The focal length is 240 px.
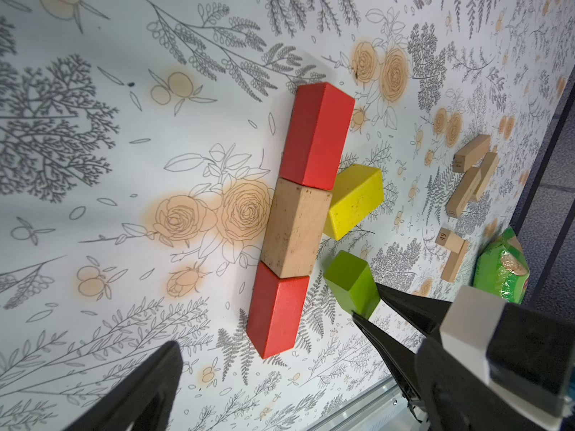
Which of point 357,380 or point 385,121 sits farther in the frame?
point 357,380

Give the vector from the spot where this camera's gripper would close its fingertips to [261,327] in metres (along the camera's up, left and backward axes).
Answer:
(-0.026, 0.022, -0.082)

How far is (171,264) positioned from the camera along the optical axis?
14.9 cm

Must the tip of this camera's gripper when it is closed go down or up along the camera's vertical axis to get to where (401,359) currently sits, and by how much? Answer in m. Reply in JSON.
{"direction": "down", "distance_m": 0.055}

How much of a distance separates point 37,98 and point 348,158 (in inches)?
7.35

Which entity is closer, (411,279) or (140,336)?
(140,336)

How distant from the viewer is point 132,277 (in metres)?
0.138

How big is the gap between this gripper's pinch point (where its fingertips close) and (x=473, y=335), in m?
0.084

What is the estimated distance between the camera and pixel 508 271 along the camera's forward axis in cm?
46.8

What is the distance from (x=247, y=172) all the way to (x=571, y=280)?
84.3cm

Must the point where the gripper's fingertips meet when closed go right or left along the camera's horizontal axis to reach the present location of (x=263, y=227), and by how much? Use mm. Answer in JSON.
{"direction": "left", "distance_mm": 20}

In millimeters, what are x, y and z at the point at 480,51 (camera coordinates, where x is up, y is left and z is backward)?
(186, -234, -283)

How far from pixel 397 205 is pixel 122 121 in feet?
0.855

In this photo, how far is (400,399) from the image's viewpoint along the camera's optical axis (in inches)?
18.94

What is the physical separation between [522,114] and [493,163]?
0.515ft

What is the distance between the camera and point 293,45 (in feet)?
0.497

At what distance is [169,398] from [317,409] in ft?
0.924

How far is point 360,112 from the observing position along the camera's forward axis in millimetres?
201

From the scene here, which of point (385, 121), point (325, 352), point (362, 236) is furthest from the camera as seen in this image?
point (325, 352)

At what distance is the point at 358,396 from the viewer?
365 mm

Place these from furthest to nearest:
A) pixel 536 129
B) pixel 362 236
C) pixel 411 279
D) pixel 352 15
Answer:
pixel 536 129 > pixel 411 279 > pixel 362 236 > pixel 352 15

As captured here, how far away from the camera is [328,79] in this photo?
173mm

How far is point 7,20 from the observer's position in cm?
9.0

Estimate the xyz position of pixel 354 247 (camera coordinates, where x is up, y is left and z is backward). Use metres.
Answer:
(-0.031, -0.071, -0.251)

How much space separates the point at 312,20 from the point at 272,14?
3.0 centimetres

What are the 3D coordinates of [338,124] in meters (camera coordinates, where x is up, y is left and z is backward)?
(0.055, -0.033, -0.153)
